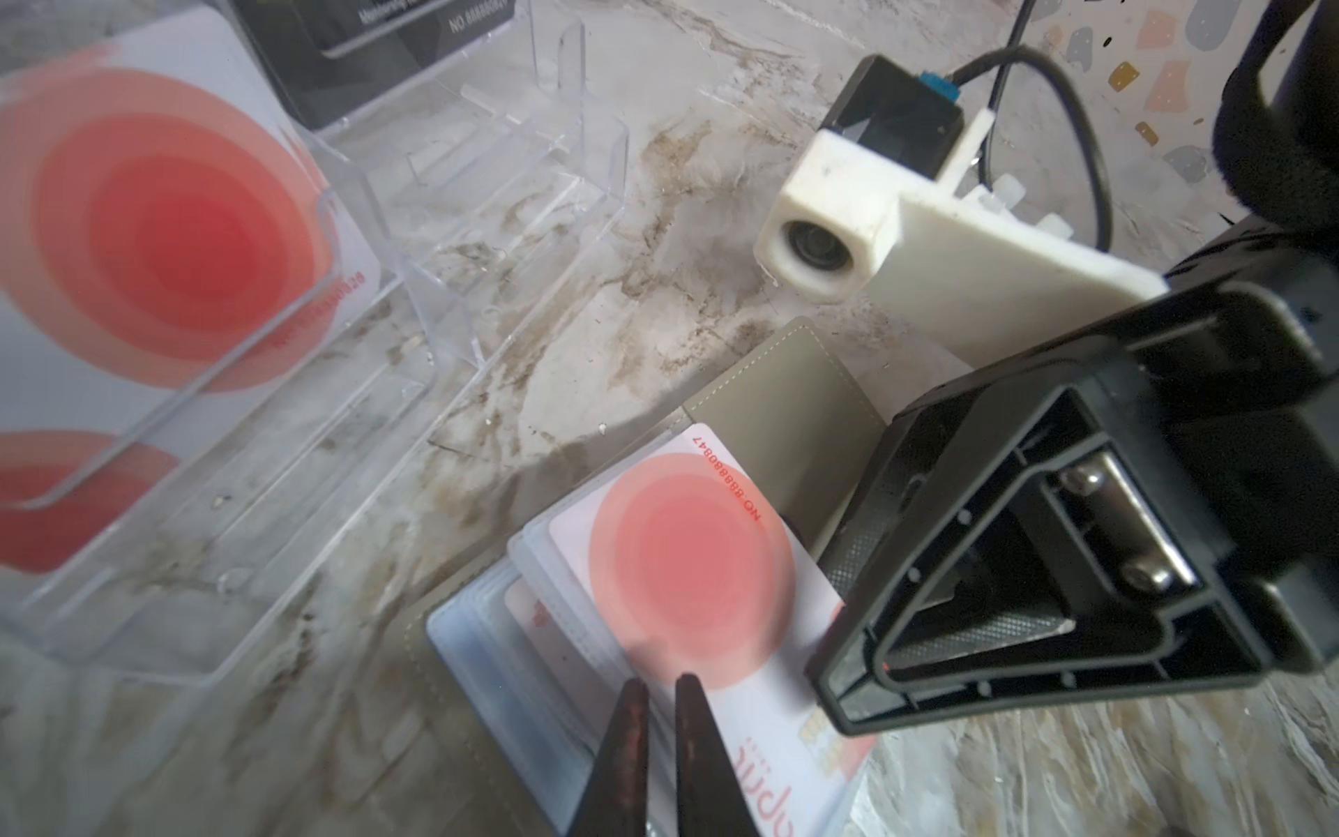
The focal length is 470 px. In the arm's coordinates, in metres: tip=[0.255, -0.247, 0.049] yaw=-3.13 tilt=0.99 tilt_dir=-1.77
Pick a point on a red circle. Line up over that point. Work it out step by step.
Red circle: pixel (690, 547)
Where the gripper would land: (620, 702)
Offset right in the picture ~ 0.007 m
Offset up in the picture ~ 0.030 m
Picture right, in the arm's axes = (cos(yaw), sin(yaw)) = (cos(-3.13), sin(-3.13)) = (-1.000, -0.012)
Picture up, in the arm's axes = (-sin(yaw), cos(yaw)) = (0.012, -1.000)
Move = offset right * picture right + offset up * picture up = 0.007 * (-1.000, -0.012) + 0.030 * (0.012, -1.000) = (-0.007, -0.030) m
Target = tip + move = (0.255, -0.247) + (-0.007, -0.030) = (0.248, -0.277) m
Length of the move = sqrt((-0.007)**2 + (-0.030)**2) = 0.031 m
Already lined up (within 0.02 m)? 0.031 >= 0.02, so no
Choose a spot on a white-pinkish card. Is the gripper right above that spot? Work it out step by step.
White-pinkish card: pixel (713, 597)
Where the gripper would land: (620, 702)
Offset right in the picture ~ 0.013 m
Offset up in the picture ~ 0.020 m
Picture right, in the arm's axes = (cos(yaw), sin(yaw)) = (cos(-3.13), sin(-3.13)) = (-1.000, -0.012)
Picture up, in the arm's axes = (-sin(yaw), cos(yaw)) = (0.012, -1.000)
Move = offset right * picture right + offset up * picture up = 0.013 * (-1.000, -0.012) + 0.020 * (0.012, -1.000) = (-0.013, -0.020) m
Target = tip + move = (0.255, -0.247) + (-0.013, -0.020) = (0.242, -0.267) m
Length of the move = sqrt((-0.013)**2 + (-0.020)**2) = 0.024 m
Lined up (within 0.02 m)? 0.024 >= 0.02, so no
